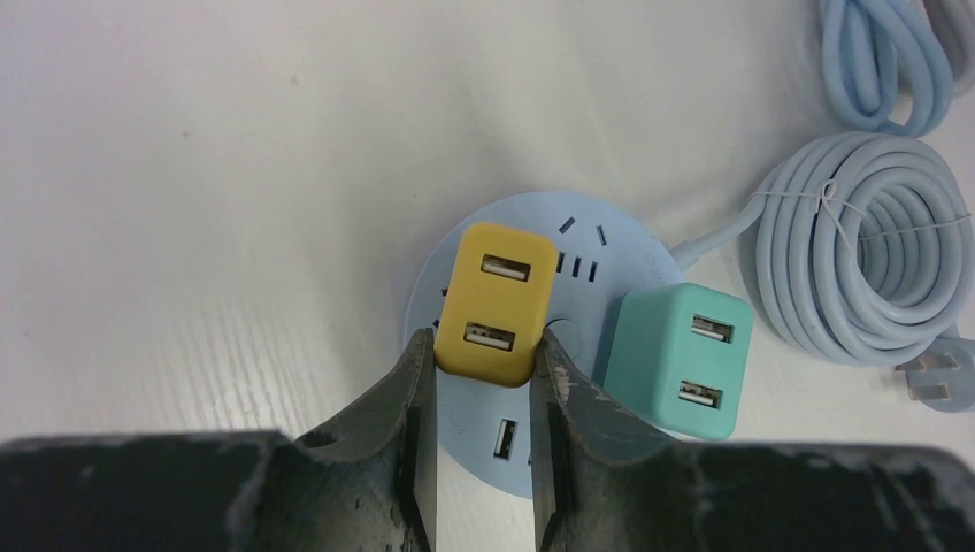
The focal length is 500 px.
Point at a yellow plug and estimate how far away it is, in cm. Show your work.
Position in the image: (503, 278)
Opposite edges: (478, 379), (515, 229)
Apparent span = √((515 − 478)² + (379 − 229)²) = 154 px
True span ≈ 3.8 cm
Distance from the camera = focal length × true span / apparent span = 500 × 3.8 / 154 = 12.3 cm
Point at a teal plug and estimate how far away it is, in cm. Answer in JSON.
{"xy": [678, 353], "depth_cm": 13.1}
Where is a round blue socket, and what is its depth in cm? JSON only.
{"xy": [614, 259], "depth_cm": 18.0}
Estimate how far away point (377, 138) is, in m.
0.194
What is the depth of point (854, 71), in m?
0.242
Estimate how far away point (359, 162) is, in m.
0.191
